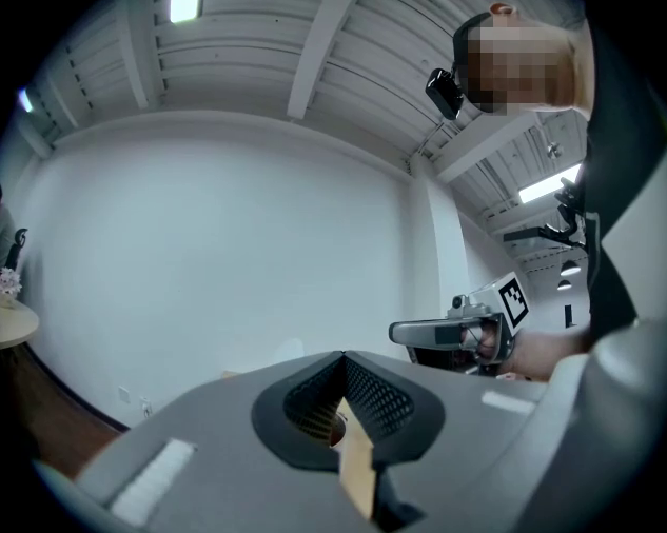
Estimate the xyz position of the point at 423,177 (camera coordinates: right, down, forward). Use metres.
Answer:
(0.866, -0.866, 1.305)

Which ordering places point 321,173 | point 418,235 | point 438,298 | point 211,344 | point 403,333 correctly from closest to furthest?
point 403,333, point 211,344, point 438,298, point 321,173, point 418,235

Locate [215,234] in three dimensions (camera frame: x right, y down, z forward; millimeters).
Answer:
(-695, -190, 805)

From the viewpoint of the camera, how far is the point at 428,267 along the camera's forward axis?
3.728ft

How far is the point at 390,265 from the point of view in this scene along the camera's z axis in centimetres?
118.5

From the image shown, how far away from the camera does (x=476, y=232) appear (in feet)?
6.287

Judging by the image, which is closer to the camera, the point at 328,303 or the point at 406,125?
the point at 328,303

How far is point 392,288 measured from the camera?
3.781 ft

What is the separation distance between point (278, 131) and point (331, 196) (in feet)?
2.547

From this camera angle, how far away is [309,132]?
1.088 m

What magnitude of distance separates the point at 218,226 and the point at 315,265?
0.642 m

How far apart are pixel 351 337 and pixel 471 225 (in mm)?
2347

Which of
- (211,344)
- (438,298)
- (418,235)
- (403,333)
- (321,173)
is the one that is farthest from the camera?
(418,235)

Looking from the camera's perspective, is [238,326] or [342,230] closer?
[238,326]

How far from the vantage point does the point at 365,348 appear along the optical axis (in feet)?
3.231

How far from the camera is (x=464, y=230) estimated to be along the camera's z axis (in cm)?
175.6

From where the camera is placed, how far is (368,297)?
106.6 cm

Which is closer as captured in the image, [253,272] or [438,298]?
[253,272]

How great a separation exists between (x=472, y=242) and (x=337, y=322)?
2198 mm

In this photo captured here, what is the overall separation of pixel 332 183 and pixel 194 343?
1390mm

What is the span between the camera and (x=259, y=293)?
83.8cm

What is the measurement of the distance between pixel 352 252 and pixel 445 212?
101.2 cm

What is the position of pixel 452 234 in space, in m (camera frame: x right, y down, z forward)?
(1.072, -0.292, 1.224)
